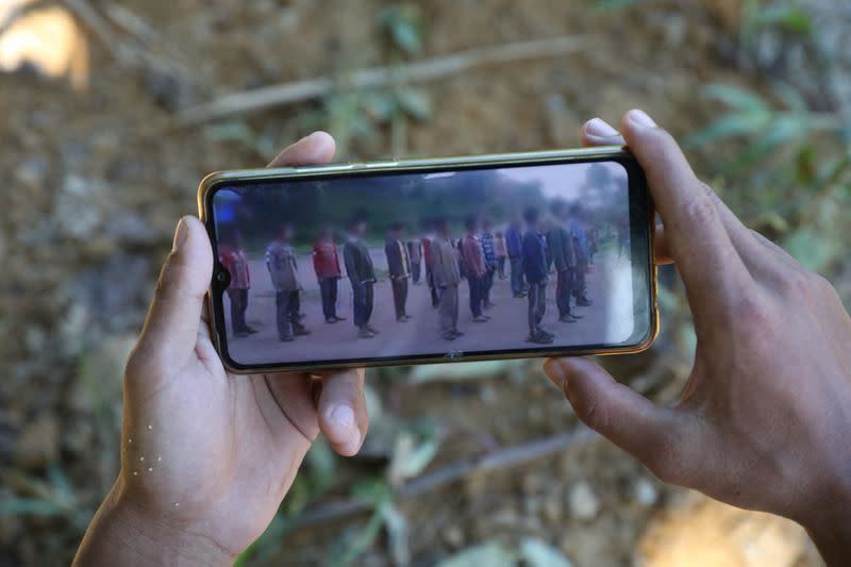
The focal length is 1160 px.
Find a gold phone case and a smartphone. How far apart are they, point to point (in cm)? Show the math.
Gold phone case: pixel (418, 168), depth ~ 44.4 cm
Smartphone: pixel (431, 260), depth ~ 44.8 cm
Difference across the image ~ 3.5 cm
Depth difference = 44.8 - 44.4 = 0.4 cm
Total distance = sqrt(difference across the image**2 + depth difference**2) = sqrt(3.5**2 + 0.4**2) = 3.5 cm
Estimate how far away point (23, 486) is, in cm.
59.8
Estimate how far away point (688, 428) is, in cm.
40.9
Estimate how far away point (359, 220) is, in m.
0.447
